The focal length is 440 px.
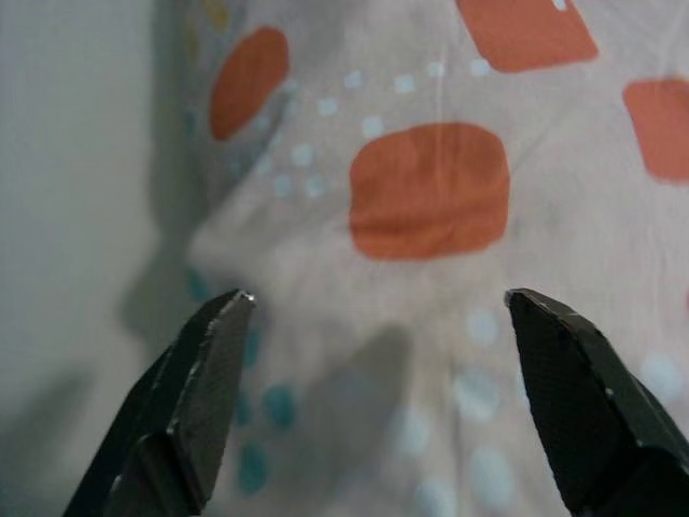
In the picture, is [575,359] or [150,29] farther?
[150,29]

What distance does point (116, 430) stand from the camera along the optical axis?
67 mm

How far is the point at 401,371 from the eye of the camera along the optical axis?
134 millimetres

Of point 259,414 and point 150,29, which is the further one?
point 150,29

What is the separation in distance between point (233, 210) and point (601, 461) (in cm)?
14.2

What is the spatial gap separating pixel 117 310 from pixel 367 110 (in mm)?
141

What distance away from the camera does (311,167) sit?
169 millimetres

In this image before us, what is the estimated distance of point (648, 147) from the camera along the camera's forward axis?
0.155 metres

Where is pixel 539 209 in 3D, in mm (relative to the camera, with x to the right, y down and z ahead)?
(63, -16, 147)

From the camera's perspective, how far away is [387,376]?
13.4cm

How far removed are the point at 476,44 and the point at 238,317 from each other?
0.142m

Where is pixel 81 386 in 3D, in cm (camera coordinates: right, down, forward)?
(-11.2, 5.4, 18.4)

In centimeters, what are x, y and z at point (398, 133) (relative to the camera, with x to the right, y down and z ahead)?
(1.9, -4.7, 16.6)

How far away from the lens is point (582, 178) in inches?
5.90

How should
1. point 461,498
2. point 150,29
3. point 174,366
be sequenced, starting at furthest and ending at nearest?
point 150,29 > point 461,498 > point 174,366

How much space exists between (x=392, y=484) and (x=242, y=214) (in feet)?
0.347

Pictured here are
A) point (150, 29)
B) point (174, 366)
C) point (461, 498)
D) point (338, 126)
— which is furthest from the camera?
point (150, 29)

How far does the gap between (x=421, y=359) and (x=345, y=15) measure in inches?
5.75

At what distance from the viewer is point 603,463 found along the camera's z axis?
7.1cm

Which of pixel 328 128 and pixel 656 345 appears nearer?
pixel 656 345

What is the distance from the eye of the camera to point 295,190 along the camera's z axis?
168 millimetres

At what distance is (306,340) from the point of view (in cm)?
14.1
